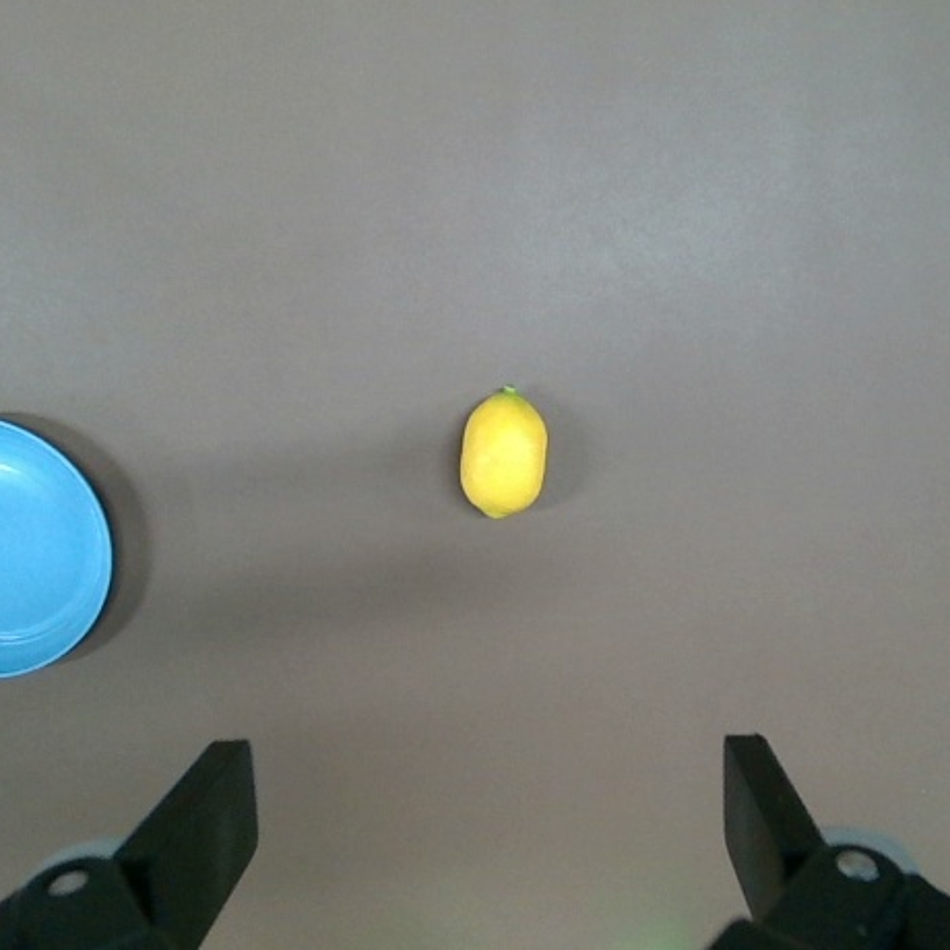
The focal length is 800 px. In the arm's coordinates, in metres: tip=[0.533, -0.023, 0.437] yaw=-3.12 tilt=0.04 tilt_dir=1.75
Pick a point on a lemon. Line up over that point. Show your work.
Lemon: at (504, 445)
Where the gripper would land: (519, 456)
Error right in the picture: about -0.010 m
Error up in the picture: about 0.008 m
Picture right, in the arm's axes = (cos(yaw), sin(yaw)) = (cos(-3.12), sin(-3.12)) = (-1.000, -0.022)
Picture up, in the arm's axes = (-sin(yaw), cos(yaw)) = (0.022, -1.000)
Move = error right * picture right + error up * picture up = -0.010 * (-1.000, -0.022) + 0.008 * (0.022, -1.000) = (0.010, -0.008) m
Target = tip + move = (0.533, -0.023) + (0.010, -0.008) = (0.543, -0.031) m
Distance to move = sqrt(0.010^2 + (-0.008)^2) = 0.013 m
Lined up before moving (within 0.02 m)? 0.013 < 0.02, so yes
